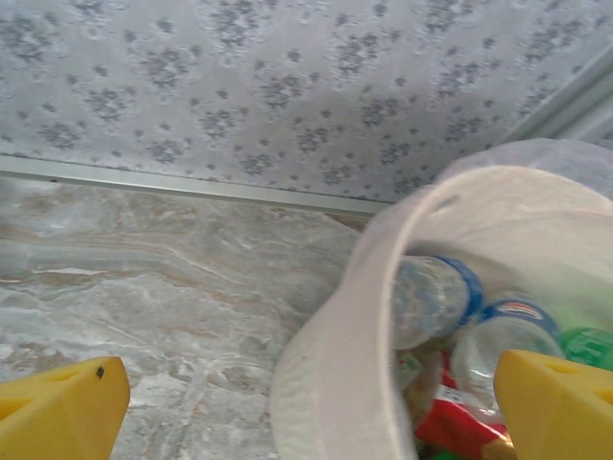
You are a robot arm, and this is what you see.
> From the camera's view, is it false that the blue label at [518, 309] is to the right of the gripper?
no
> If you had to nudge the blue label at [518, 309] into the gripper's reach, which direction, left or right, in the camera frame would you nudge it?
left
